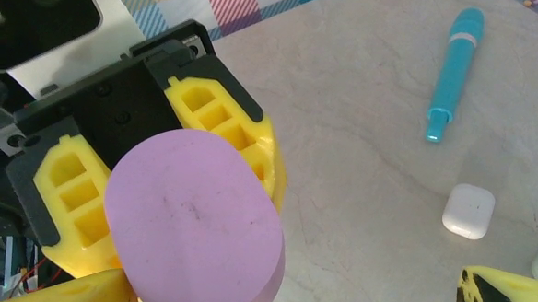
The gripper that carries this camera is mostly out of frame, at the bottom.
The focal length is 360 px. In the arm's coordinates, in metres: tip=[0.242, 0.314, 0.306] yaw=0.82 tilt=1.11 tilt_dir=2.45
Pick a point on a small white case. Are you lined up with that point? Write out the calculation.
Small white case: at (468, 210)
Where the gripper would land if it went straight down: (296, 287)
Error right in the image ≈ 0.153 m
Error up in the image ≈ 0.151 m
Image right, in the arm's axes = (cos(yaw), sin(yaw)) = (cos(0.82), sin(0.82)) = (0.682, 0.731)
Image up, in the arm's axes = (-sin(yaw), cos(yaw)) = (-0.731, 0.682)
Move = error right · image right + error up · image up = 0.153 · (0.682, 0.731) + 0.151 · (-0.731, 0.682) = (-0.006, 0.215) m
Goal = tip + move = (0.242, 0.314) + (-0.006, 0.215) = (0.236, 0.529) m
Length of the move = √((-0.006)² + 0.215²) = 0.215 m
Lined up (within 0.02 m)? 0.215 ≥ 0.02, so no
